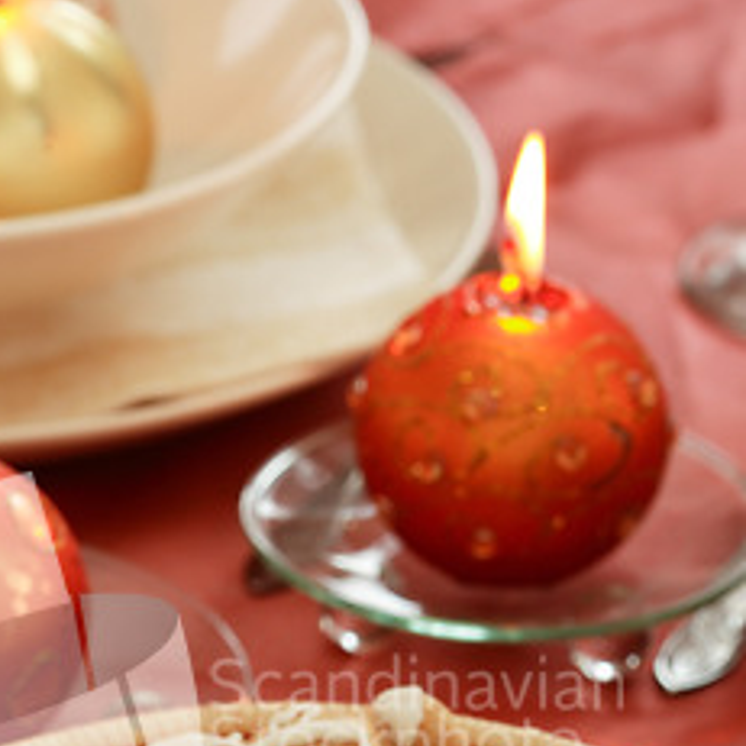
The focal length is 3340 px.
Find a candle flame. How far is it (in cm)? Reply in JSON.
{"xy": [524, 217], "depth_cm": 77.8}
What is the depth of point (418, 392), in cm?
77.5
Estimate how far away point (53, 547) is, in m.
0.73
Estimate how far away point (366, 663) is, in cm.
79.6
